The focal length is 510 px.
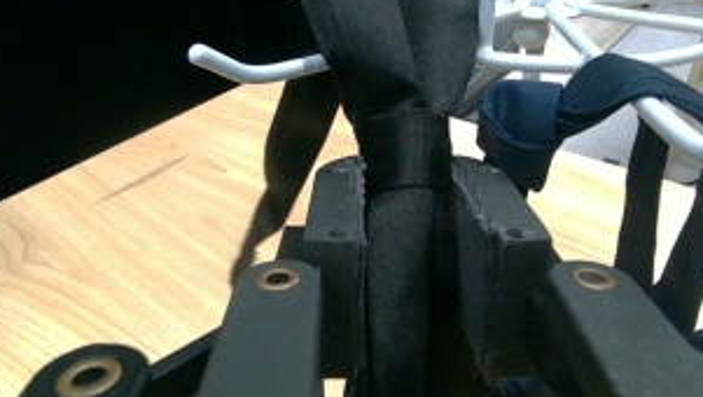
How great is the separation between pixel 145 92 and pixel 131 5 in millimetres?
195

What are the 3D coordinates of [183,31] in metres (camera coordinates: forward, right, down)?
(1.195, -0.398, -0.397)

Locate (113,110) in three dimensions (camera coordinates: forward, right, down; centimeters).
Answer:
(112.3, -52.4, -19.4)

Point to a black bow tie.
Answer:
(393, 36)

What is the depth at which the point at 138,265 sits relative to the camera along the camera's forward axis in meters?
0.360

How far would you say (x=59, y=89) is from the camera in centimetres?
101.1

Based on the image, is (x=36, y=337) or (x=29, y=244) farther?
(x=29, y=244)

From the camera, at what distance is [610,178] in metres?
0.407

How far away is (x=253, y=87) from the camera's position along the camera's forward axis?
1.910 ft

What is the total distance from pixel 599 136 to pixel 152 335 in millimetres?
1711

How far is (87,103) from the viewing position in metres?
1.068

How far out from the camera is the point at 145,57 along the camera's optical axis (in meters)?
1.137

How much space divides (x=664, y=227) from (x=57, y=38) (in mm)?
1055

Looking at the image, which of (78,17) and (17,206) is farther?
(78,17)

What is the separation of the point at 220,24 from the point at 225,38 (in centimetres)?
3.8

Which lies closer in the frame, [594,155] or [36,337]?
[36,337]

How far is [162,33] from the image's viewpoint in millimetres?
1153

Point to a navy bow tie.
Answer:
(573, 99)

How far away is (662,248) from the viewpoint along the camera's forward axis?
340 mm
